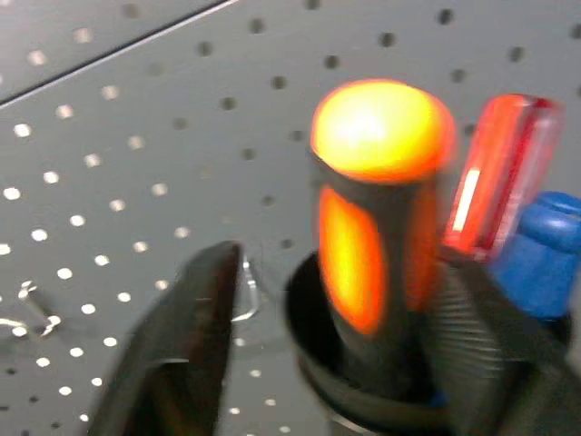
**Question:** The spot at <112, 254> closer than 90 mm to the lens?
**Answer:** nope

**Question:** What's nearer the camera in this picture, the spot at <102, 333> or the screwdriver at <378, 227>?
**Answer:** the screwdriver at <378, 227>

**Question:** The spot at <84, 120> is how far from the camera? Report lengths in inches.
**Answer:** 7.1 in

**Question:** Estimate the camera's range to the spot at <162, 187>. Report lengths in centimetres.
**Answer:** 19.2 cm

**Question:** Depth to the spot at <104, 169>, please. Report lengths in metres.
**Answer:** 0.189 m

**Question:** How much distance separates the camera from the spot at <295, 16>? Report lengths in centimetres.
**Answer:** 16.0 cm

